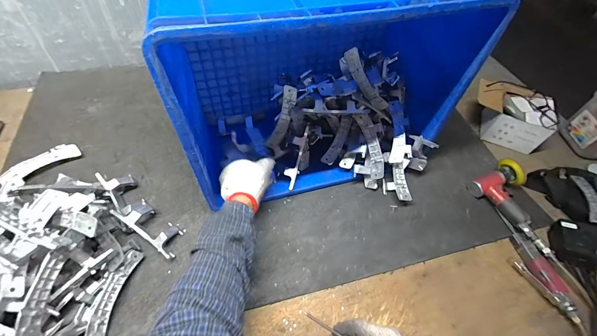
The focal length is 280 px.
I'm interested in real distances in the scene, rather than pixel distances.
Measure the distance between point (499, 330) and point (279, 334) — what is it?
15.67 inches

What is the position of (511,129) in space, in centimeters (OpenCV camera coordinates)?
(55.7, -10.0, 72.9)

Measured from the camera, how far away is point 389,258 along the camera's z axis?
581mm

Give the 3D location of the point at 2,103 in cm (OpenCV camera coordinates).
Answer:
(-81.1, -17.8, 76.2)

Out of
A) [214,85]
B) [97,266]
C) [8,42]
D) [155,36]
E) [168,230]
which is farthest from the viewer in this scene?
[8,42]

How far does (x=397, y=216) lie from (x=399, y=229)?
30 mm

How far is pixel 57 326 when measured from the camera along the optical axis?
1.453 ft

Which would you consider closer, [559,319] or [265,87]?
[559,319]

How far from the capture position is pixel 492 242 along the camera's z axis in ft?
1.963

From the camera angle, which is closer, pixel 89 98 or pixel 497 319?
pixel 497 319

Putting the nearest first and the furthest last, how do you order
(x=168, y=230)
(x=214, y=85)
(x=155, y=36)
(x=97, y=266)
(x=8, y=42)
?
1. (x=155, y=36)
2. (x=97, y=266)
3. (x=168, y=230)
4. (x=214, y=85)
5. (x=8, y=42)

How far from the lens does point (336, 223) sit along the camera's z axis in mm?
626

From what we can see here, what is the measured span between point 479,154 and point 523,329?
1.380ft

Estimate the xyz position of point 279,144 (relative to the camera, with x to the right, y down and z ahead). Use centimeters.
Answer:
(-4.5, -5.8, 67.7)

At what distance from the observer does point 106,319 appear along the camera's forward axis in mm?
474

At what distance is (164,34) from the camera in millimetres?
302

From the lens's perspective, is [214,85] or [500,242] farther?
[214,85]

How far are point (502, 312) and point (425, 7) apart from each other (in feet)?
1.809

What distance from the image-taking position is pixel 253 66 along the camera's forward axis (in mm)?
689

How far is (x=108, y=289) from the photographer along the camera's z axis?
489mm

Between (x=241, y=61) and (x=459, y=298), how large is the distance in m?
0.692

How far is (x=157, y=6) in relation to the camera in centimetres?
35.8

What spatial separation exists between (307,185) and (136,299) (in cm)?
40.2
